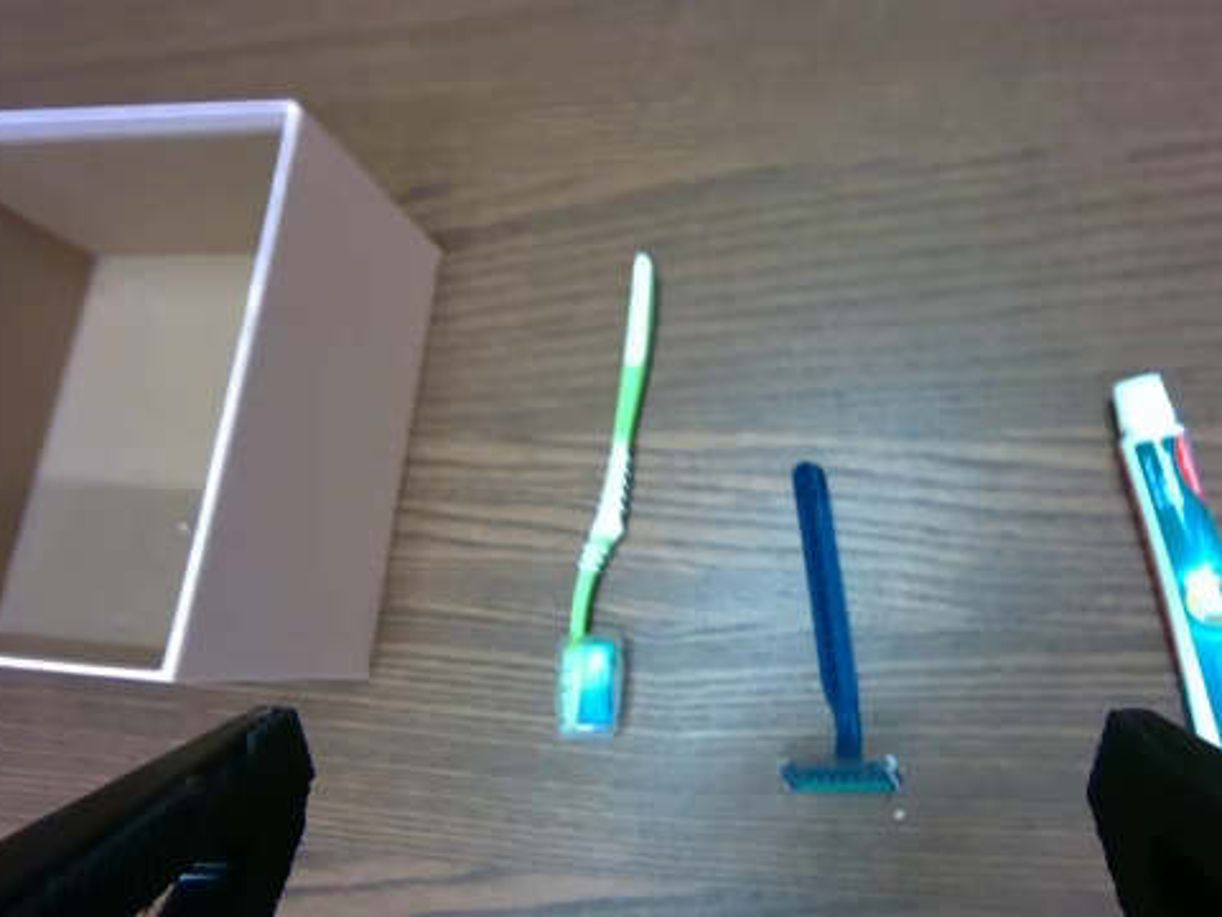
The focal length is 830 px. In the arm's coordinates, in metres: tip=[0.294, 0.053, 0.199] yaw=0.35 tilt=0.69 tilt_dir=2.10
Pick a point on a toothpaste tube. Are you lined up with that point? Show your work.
Toothpaste tube: pixel (1207, 599)
Going straight down, the gripper lands at: (778, 698)
Gap right in the image ≈ 0.138 m
Gap up in the image ≈ 0.032 m
Image right, in the arm's axes = (cos(yaw), sin(yaw)) = (cos(0.35), sin(0.35)) = (0.939, 0.343)
Image up, in the arm's axes = (-sin(yaw), cos(yaw)) = (-0.343, 0.939)
Move = gap right × image right + gap up × image up = 0.138 × (0.939, 0.343) + 0.032 × (-0.343, 0.939) = (0.119, 0.077) m
Target = tip + move = (0.294, 0.053) + (0.119, 0.077) = (0.413, 0.130) m
Distance to move = √(0.119² + 0.077²) = 0.142 m
Lined up (within 0.02 m)? 0.142 ≥ 0.02, so no
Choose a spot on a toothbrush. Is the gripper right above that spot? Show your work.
Toothbrush: pixel (614, 497)
Going straight down, the gripper lands at: (778, 698)
Gap right in the image ≈ -0.061 m
Gap up in the image ≈ 0.072 m
Image right, in the arm's axes = (cos(yaw), sin(yaw)) = (cos(0.35), sin(0.35)) = (0.939, 0.343)
Image up, in the arm's axes = (-sin(yaw), cos(yaw)) = (-0.343, 0.939)
Move = gap right × image right + gap up × image up = -0.061 × (0.939, 0.343) + 0.072 × (-0.343, 0.939) = (-0.082, 0.047) m
Target = tip + move = (0.294, 0.053) + (-0.082, 0.047) = (0.212, 0.100) m
Distance to move = √((-0.082)² + 0.047²) = 0.095 m
Lined up (within 0.02 m)? 0.095 ≥ 0.02, so no
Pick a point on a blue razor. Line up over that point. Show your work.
Blue razor: pixel (828, 635)
Going straight down, the gripper lands at: (778, 698)
Gap right in the image ≈ 0.018 m
Gap up in the image ≈ 0.021 m
Image right, in the arm's axes = (cos(yaw), sin(yaw)) = (cos(0.35), sin(0.35)) = (0.939, 0.343)
Image up, in the arm's axes = (-sin(yaw), cos(yaw)) = (-0.343, 0.939)
Move = gap right × image right + gap up × image up = 0.018 × (0.939, 0.343) + 0.021 × (-0.343, 0.939) = (0.010, 0.026) m
Target = tip + move = (0.294, 0.053) + (0.010, 0.026) = (0.304, 0.079) m
Distance to move = √(0.010² + 0.026²) = 0.028 m
Lined up before moving (within 0.02 m)? 0.028 ≥ 0.02, so no
